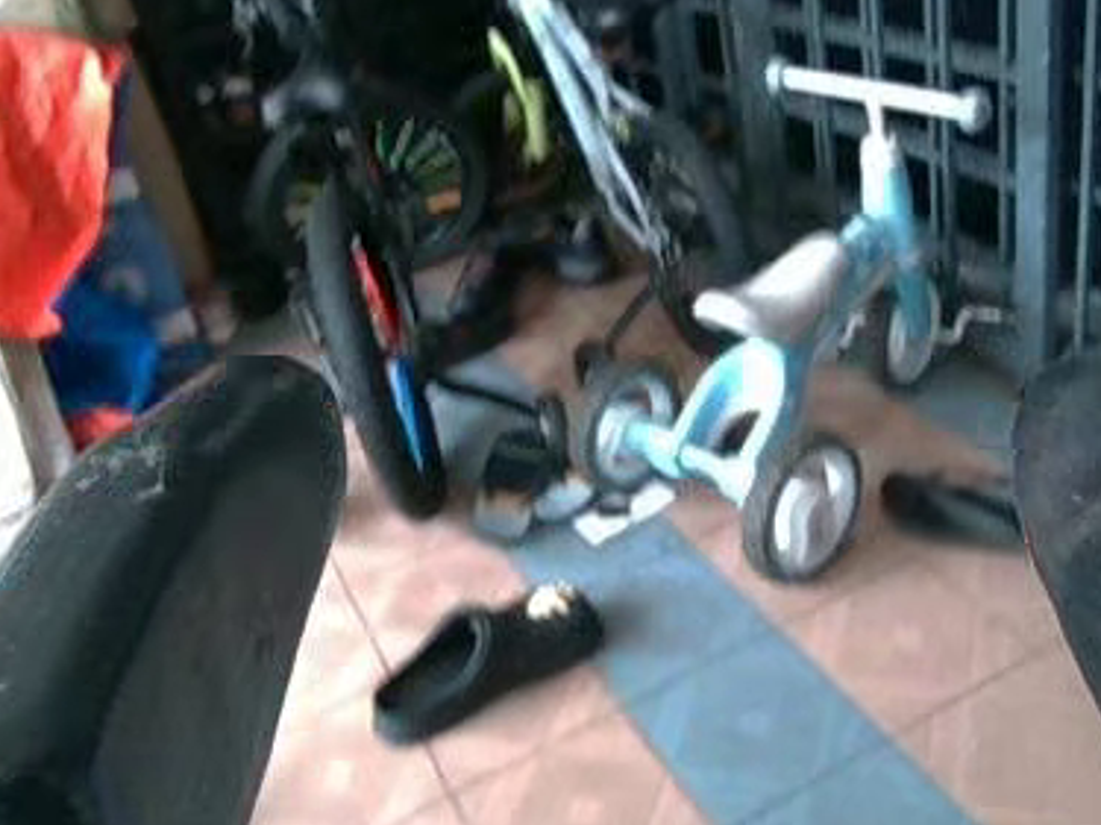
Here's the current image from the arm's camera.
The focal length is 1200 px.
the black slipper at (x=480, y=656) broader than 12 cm nope
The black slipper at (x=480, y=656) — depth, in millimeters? That's 1216 mm.
